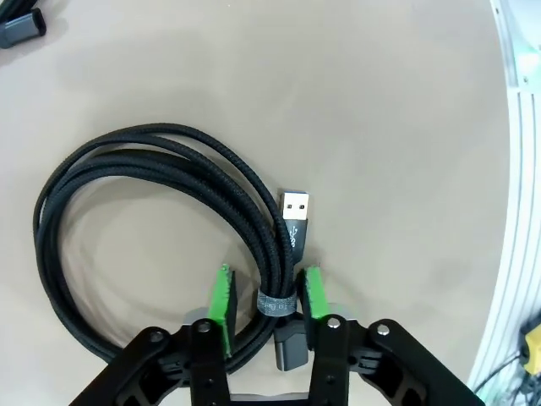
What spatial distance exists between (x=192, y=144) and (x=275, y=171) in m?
0.041

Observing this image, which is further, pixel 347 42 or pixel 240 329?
pixel 240 329

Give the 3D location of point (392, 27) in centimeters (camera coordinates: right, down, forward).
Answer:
(6.0, -8.8, 12.2)

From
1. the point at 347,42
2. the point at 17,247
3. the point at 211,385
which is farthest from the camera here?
the point at 17,247

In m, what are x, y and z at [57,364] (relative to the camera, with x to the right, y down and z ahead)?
(-0.169, 0.123, 0.179)

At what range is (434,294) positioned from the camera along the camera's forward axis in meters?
0.162

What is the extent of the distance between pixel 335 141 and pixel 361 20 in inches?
2.42

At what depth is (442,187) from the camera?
0.471 ft

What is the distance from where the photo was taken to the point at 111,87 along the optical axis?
128 millimetres

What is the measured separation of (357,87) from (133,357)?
5.69 inches

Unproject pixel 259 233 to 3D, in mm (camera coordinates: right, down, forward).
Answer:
(-4, 10, 132)

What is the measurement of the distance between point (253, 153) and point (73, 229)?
11.0 centimetres

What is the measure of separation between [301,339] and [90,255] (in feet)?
0.407

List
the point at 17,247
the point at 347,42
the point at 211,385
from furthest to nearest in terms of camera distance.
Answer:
the point at 17,247, the point at 347,42, the point at 211,385

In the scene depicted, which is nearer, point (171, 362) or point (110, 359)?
point (171, 362)

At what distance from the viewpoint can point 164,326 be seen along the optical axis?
0.165 m

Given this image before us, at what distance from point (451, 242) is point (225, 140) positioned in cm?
13.4

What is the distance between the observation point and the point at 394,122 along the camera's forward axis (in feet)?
0.442

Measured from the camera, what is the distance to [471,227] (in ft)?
0.493

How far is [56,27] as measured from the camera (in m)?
0.117

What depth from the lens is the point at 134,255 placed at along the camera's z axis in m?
0.152

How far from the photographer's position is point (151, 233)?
149mm

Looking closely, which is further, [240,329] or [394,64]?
[240,329]
